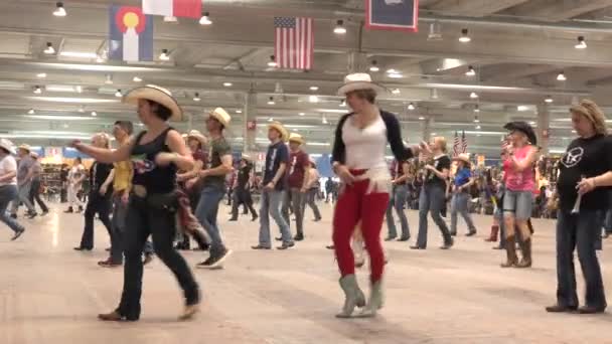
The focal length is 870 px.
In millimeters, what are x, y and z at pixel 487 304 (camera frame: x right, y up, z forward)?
(1425, -1038, 6820)

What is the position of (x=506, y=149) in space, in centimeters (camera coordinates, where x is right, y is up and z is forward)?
(227, 26, 982)

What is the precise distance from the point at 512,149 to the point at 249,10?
29.9ft

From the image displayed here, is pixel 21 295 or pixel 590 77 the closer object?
pixel 21 295

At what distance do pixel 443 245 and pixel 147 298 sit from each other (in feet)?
22.1

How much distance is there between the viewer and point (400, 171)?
13.5m

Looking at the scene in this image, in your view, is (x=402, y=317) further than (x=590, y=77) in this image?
No

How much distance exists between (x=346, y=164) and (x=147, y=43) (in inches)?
424

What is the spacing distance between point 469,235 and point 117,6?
7.79 meters

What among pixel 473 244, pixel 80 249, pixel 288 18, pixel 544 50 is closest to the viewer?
pixel 80 249

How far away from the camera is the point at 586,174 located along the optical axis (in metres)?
6.34

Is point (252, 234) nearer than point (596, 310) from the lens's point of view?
No

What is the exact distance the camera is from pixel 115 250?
30.6ft

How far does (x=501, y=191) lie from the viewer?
11656 millimetres

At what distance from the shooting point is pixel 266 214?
1172cm

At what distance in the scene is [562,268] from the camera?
6422 millimetres

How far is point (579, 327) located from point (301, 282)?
299 cm

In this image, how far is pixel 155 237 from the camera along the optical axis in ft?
18.4

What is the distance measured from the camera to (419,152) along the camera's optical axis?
6645 mm

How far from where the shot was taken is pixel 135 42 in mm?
16109

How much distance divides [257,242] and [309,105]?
2666cm

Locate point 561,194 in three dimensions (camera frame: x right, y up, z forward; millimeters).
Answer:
(1901, -169, 6480)

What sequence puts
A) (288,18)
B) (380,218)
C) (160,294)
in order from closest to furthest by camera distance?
(380,218)
(160,294)
(288,18)
